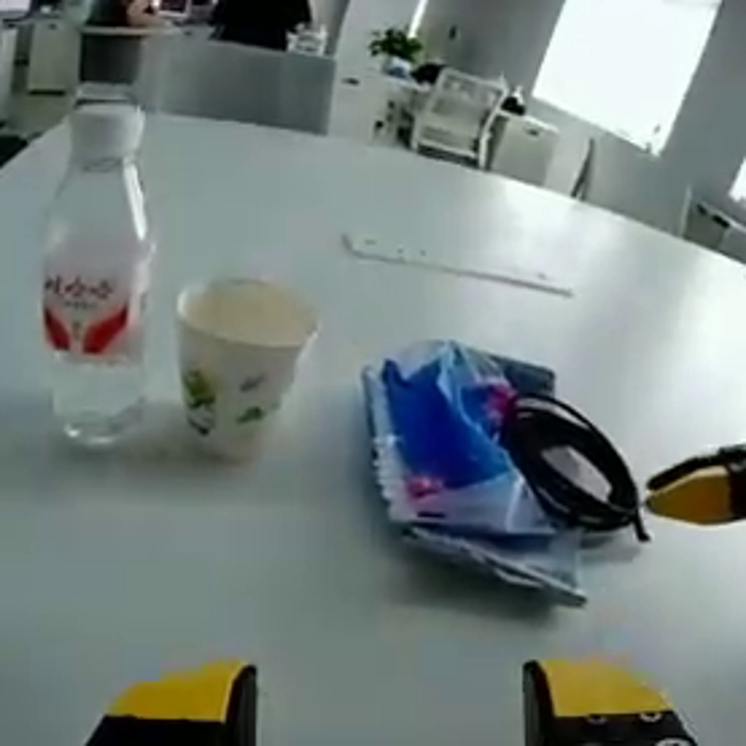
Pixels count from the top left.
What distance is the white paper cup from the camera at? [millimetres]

about 269 millimetres

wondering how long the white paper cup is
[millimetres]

about 98 millimetres

